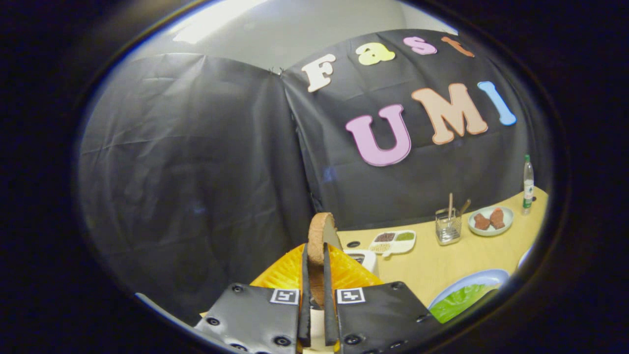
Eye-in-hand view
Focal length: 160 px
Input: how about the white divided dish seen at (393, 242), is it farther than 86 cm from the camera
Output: No.
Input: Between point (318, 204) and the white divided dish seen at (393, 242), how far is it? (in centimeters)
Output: 54.9 cm.
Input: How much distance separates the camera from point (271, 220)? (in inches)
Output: 27.1 in.
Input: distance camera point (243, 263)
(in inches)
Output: 20.5 in.
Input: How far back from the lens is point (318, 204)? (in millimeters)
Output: 967 mm.
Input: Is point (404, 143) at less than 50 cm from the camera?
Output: No.
